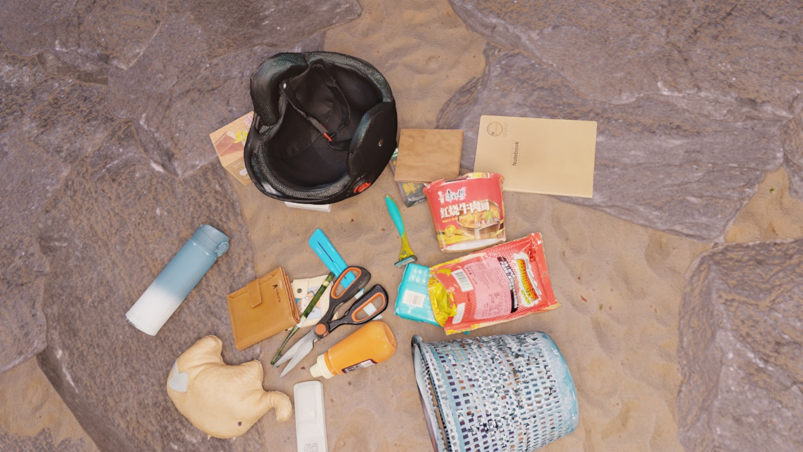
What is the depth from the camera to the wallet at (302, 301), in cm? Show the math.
Edge pixels: (311, 277), (311, 326)
Physical size across the line of sight: about 8.6 cm
Apparent size = 326 - 277 = 49 px
Focal length: about 580 px
Distance from the camera = focal length * physical size / apparent size = 580 * 8.6 / 49 = 101.8 cm
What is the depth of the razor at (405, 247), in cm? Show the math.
Edge pixels: (389, 196), (400, 267)
Physical size across the line of sight: about 12.8 cm
Apparent size = sqrt((400 - 389)^2 + (267 - 196)^2) = 72 px
Distance from the camera = focal length * physical size / apparent size = 580 * 12.8 / 72 = 103.1 cm
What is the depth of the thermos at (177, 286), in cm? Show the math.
Edge pixels: (219, 231), (136, 328)
Physical size across the line of sight: about 23.2 cm
Apparent size = sqrt((219 - 136)^2 + (328 - 231)^2) = 128 px
Distance from the camera = focal length * physical size / apparent size = 580 * 23.2 / 128 = 105.1 cm
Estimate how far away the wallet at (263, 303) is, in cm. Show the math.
Edge pixels: (231, 323), (293, 293)
Physical size across the line of sight: about 12.0 cm
Apparent size = sqrt((293 - 231)^2 + (323 - 293)^2) = 69 px
Distance from the camera = focal length * physical size / apparent size = 580 * 12.0 / 69 = 100.9 cm
